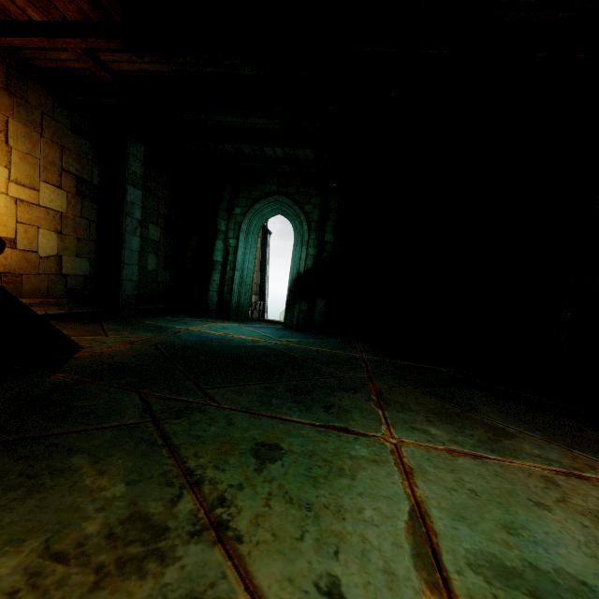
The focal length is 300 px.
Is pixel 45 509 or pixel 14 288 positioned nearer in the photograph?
pixel 45 509

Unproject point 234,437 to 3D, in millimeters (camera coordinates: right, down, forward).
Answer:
(-554, 1177, 2553)

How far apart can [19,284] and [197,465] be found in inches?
244

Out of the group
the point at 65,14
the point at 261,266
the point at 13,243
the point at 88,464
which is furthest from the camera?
the point at 261,266

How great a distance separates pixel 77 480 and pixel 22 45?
7.02 meters

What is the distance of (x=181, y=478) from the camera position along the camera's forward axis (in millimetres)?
1947

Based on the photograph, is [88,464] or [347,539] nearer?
[347,539]

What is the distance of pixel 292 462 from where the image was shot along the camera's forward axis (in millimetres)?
2291

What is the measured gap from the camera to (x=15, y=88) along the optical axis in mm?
5609

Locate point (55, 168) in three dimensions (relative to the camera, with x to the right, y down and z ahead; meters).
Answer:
(-5.26, -2.81, 6.46)

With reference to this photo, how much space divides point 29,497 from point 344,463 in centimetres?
199

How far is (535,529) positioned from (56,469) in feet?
10.0

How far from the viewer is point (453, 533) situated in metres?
1.78

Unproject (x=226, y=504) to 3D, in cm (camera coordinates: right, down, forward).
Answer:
(-43, 122, 177)

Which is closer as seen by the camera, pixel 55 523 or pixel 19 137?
pixel 55 523

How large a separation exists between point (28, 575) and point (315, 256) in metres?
9.13

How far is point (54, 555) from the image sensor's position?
1335mm

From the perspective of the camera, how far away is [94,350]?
4566 millimetres

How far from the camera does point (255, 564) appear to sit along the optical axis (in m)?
1.41

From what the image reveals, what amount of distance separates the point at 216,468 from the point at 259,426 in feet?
2.44

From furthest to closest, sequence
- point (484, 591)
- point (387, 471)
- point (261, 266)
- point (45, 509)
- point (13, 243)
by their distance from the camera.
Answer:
point (261, 266) → point (13, 243) → point (387, 471) → point (45, 509) → point (484, 591)

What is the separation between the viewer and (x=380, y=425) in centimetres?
320

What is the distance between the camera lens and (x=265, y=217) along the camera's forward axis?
1035 centimetres
